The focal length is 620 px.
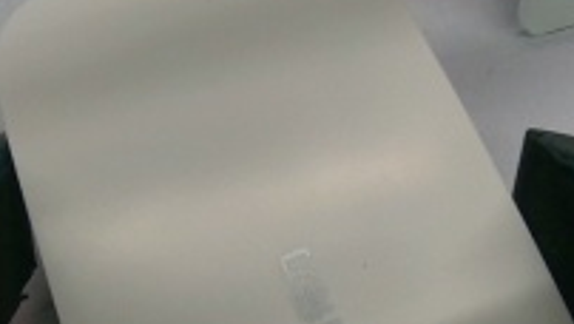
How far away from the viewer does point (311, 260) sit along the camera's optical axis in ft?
0.255

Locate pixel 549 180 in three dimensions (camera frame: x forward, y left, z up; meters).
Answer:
(0.091, -0.037, -0.003)

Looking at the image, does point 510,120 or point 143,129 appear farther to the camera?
point 510,120

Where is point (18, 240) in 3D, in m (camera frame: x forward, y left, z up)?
(0.085, 0.039, -0.011)

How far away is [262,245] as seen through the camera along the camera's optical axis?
7.8 cm

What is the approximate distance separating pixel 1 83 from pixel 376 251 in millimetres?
57

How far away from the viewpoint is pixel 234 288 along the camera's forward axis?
0.076 meters

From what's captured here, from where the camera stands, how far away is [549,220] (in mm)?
91

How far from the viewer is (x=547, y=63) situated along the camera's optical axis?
121mm

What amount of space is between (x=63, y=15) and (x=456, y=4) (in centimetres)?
7.4

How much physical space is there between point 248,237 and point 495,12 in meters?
0.074

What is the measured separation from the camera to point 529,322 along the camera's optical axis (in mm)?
73

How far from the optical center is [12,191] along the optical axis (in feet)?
0.273

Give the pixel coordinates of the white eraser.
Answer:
(302,262)

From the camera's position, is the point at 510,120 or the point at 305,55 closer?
the point at 305,55

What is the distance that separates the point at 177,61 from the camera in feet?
0.287
